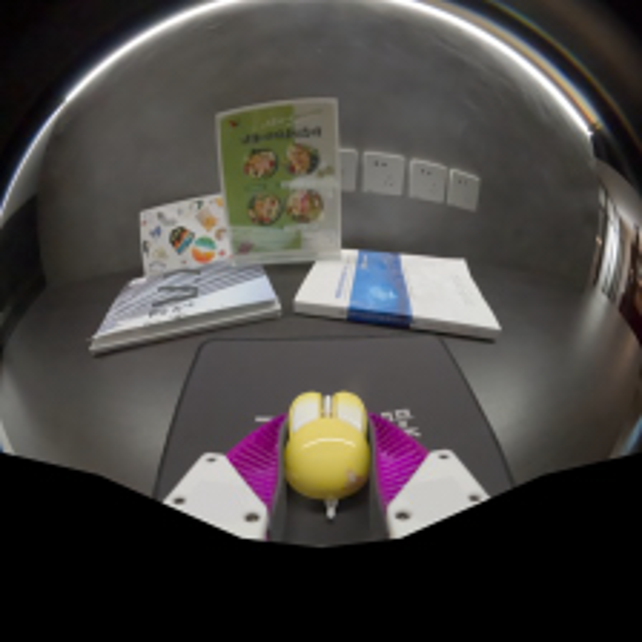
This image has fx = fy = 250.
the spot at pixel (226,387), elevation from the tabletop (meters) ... 0.00
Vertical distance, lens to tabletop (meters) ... 0.19
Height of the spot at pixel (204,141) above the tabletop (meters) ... 0.27
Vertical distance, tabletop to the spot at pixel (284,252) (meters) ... 0.03
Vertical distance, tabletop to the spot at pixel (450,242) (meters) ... 0.05
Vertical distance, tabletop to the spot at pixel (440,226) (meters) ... 0.09
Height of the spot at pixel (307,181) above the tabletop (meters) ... 0.17
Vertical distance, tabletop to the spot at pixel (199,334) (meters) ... 0.00
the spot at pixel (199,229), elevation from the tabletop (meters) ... 0.08
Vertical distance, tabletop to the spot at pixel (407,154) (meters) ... 0.24
